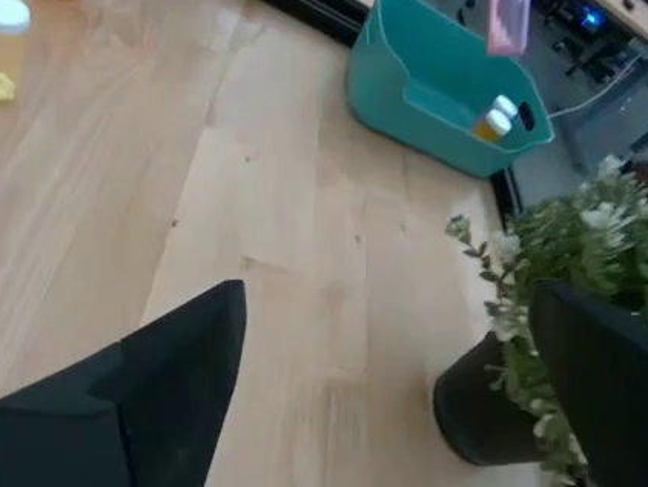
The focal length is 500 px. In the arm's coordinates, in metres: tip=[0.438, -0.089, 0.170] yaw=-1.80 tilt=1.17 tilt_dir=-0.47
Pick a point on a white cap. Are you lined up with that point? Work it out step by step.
White cap: pixel (0, 11)
Spot straight below the gripper: below the picture
Error right in the picture: about -0.148 m
Error up in the picture: about 0.185 m
Picture right, in the arm's axes = (cos(yaw), sin(yaw)) = (cos(-1.80), sin(-1.80)) = (-0.227, -0.974)
Picture up, in the arm's axes = (-sin(yaw), cos(yaw)) = (0.974, -0.227)
Move = error right * picture right + error up * picture up = -0.148 * (-0.227, -0.974) + 0.185 * (0.974, -0.227) = (0.214, 0.102) m
New position = tip + move = (0.438, -0.089) + (0.214, 0.102) = (0.652, 0.013) m
Distance to move = sqrt(0.214^2 + 0.102^2) = 0.237 m
Lined up (within 0.02 m)? 0.237 >= 0.02, so no
